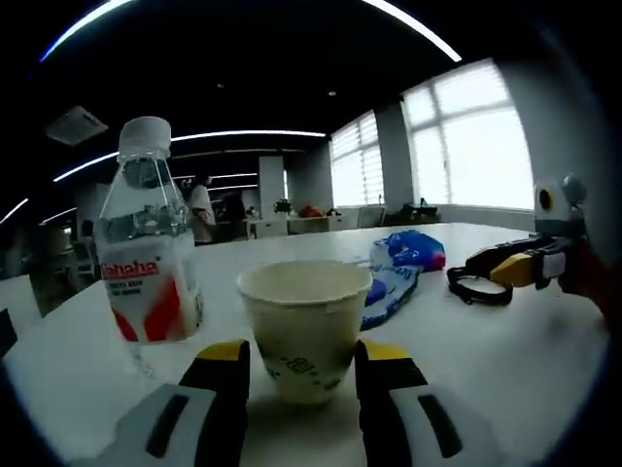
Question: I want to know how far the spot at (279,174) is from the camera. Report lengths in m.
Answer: 5.27 metres.

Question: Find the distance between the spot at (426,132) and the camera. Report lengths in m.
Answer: 2.12 metres.

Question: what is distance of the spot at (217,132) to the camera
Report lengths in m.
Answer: 3.19 metres.

